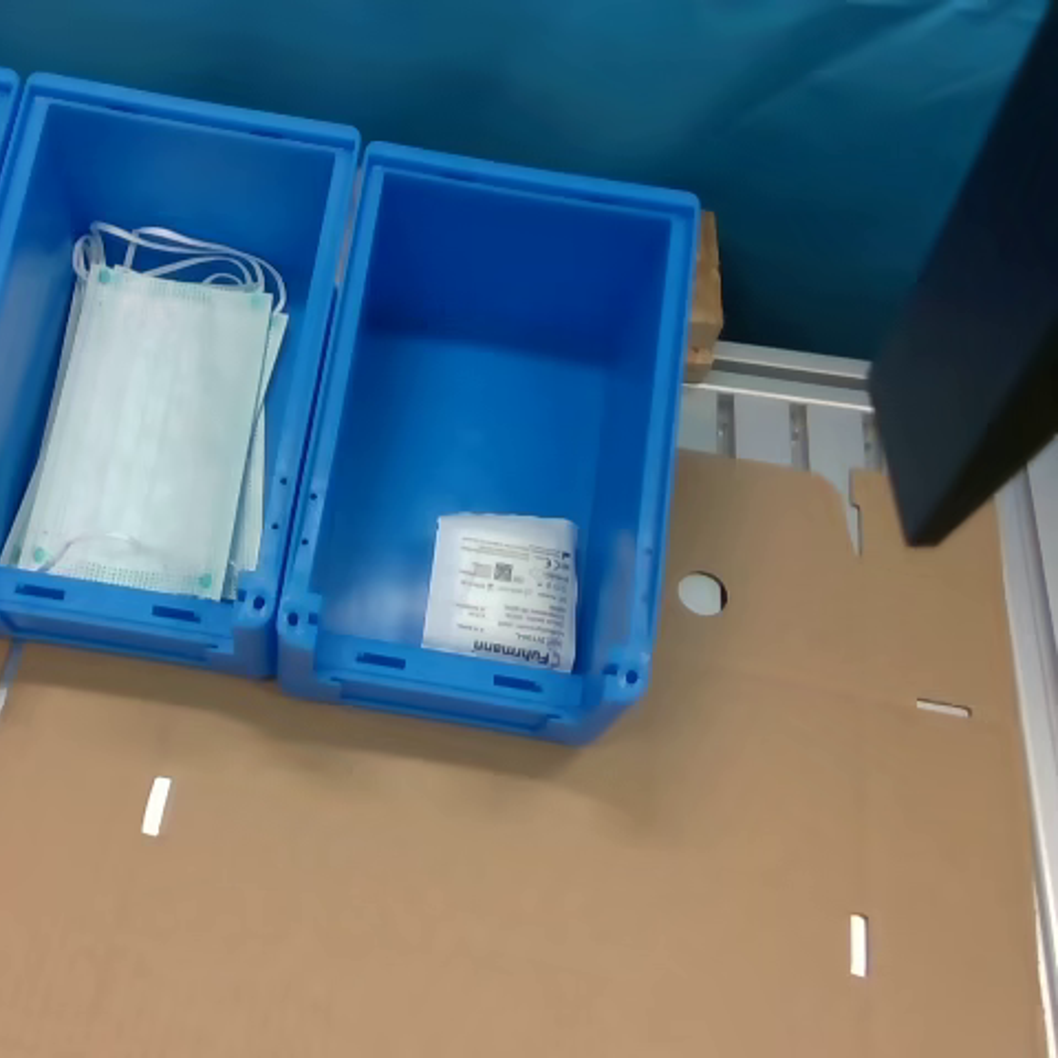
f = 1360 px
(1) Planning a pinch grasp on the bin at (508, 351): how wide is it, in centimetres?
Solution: 14.8 cm
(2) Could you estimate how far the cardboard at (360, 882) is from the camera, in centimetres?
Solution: 59.7 cm
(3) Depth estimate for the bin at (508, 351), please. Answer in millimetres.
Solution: 722 mm
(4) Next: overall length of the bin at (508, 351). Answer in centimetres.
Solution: 24.8 cm
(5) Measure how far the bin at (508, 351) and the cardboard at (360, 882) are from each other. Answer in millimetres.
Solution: 290 mm
